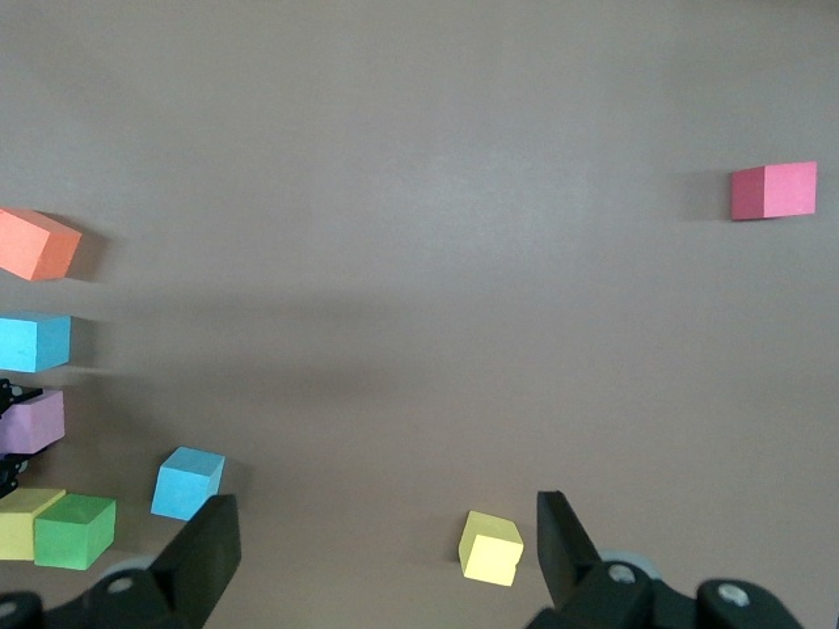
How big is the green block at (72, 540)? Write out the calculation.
True size: about 8.5 cm
Edges: (70, 567), (78, 494)
Apparent size = sqrt((78 - 70)^2 + (567 - 494)^2) = 73 px
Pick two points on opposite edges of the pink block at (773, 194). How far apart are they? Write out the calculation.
True size: about 5.8 cm
Edges: (771, 166), (776, 217)
Apparent size = sqrt((776 - 771)^2 + (217 - 166)^2) = 51 px
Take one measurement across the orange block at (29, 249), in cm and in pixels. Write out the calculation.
True size: about 7.5 cm
Edges: (19, 276), (43, 215)
Apparent size = sqrt((43 - 19)^2 + (276 - 215)^2) = 66 px
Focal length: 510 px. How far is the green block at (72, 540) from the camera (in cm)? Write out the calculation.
Distance from the camera = focal length * true size / apparent size = 510 * 8.5 / 73 = 59.4 cm
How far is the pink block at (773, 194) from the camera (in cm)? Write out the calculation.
Distance from the camera = focal length * true size / apparent size = 510 * 5.8 / 51 = 58.0 cm
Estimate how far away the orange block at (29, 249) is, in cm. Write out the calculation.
Distance from the camera = focal length * true size / apparent size = 510 * 7.5 / 66 = 58.0 cm
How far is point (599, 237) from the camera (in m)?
0.636
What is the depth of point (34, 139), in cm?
59.1
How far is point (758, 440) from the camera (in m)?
0.683
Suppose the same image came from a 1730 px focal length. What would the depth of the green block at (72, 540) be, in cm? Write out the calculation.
Distance from the camera = focal length * true size / apparent size = 1730 * 8.5 / 73 = 201.4 cm
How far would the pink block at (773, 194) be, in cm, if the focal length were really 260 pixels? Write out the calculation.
Distance from the camera = focal length * true size / apparent size = 260 * 5.8 / 51 = 29.6 cm
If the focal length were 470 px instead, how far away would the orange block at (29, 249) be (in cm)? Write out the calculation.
Distance from the camera = focal length * true size / apparent size = 470 * 7.5 / 66 = 53.4 cm
